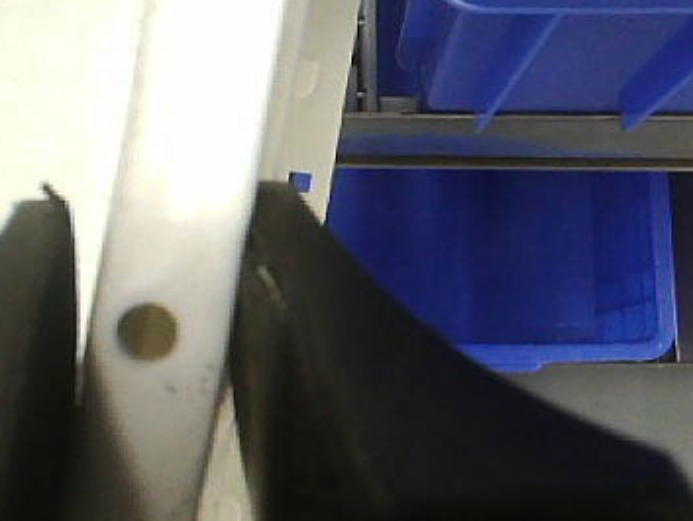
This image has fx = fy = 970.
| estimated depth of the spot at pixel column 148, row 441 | 0.102 m |
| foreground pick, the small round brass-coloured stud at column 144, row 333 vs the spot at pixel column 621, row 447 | the spot at pixel column 621, row 447 |
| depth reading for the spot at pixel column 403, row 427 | 0.069 m |
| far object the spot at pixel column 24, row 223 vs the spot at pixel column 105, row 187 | the spot at pixel column 105, row 187 |
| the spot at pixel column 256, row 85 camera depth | 0.107 m |
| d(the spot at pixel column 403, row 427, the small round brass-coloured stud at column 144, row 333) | 0.043 m |
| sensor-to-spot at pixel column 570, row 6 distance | 0.289 m |
